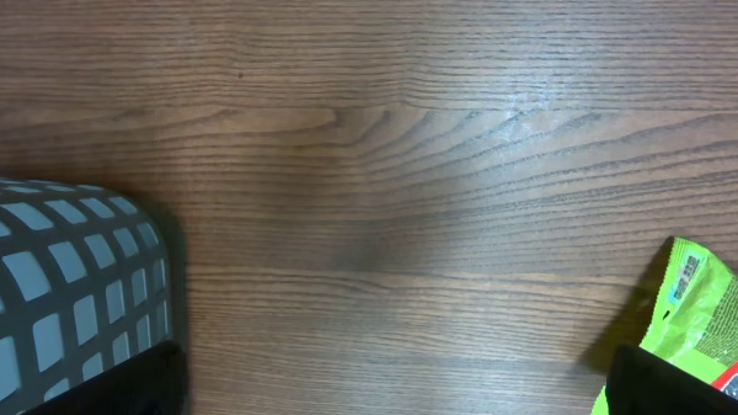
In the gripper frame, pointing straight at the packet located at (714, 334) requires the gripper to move down.
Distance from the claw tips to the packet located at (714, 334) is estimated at 29 cm.
